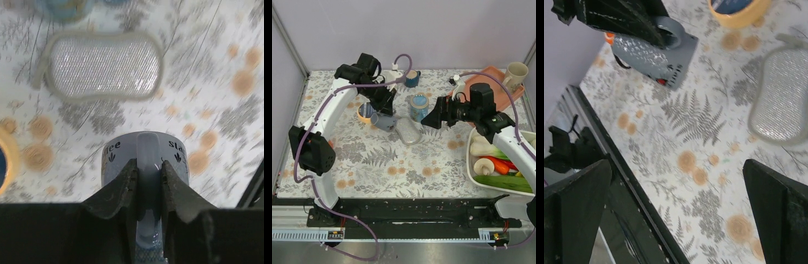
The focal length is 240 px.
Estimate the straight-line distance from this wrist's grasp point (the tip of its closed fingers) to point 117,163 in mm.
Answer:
31

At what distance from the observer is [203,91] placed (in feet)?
1.170

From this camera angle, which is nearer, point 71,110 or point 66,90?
point 66,90

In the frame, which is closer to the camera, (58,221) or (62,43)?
(58,221)

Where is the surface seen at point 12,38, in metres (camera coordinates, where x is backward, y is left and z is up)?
(-0.300, 0.145, 0.113)

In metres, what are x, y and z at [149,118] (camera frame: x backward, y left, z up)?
(-0.350, -0.026, 0.021)

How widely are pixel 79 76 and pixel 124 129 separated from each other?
9.5cm

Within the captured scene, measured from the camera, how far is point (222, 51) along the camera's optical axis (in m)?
0.349

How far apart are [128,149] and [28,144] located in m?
0.208

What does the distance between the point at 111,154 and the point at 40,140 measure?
18.7cm

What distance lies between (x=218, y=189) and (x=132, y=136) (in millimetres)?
283

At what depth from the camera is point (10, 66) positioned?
0.307 meters

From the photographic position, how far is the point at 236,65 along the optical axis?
1.172ft

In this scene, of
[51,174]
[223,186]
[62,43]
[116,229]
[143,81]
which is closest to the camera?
[116,229]

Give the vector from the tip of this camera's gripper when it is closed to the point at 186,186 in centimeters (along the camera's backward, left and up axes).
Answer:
(5.2, -1.2, -0.2)

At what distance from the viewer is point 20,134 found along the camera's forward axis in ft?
1.065

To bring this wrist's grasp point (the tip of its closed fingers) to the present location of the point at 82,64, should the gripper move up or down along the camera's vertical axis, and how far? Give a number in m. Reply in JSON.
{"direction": "up", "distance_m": 0.106}

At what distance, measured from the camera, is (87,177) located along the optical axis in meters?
0.352

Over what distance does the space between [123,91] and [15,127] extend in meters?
0.149

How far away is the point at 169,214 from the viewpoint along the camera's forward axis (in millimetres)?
64

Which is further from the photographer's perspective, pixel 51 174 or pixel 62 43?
pixel 51 174

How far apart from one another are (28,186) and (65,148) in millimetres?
74

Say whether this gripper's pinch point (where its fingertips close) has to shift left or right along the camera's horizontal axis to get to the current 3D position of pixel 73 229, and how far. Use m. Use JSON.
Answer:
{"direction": "left", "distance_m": 0.020}

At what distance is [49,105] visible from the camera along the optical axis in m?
0.323

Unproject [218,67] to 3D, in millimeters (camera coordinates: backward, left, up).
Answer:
(-353, -133, 99)

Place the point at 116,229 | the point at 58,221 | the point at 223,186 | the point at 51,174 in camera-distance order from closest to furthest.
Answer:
the point at 58,221
the point at 116,229
the point at 51,174
the point at 223,186

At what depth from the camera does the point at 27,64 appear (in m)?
0.309
